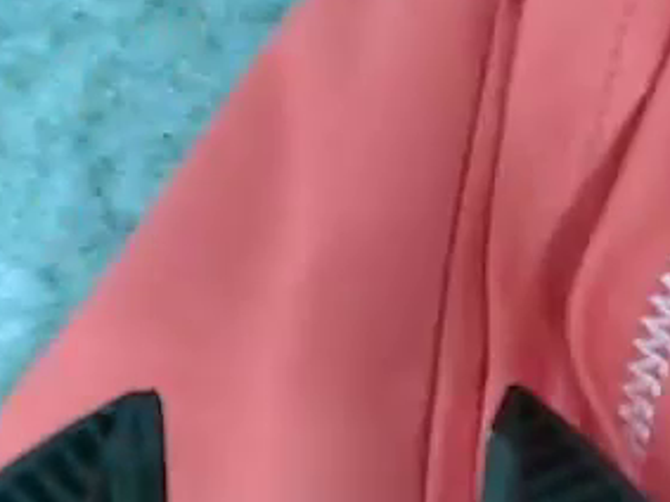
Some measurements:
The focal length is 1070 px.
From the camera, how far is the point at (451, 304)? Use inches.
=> 5.4
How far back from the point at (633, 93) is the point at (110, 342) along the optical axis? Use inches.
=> 1.0
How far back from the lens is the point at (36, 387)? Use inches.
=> 6.0
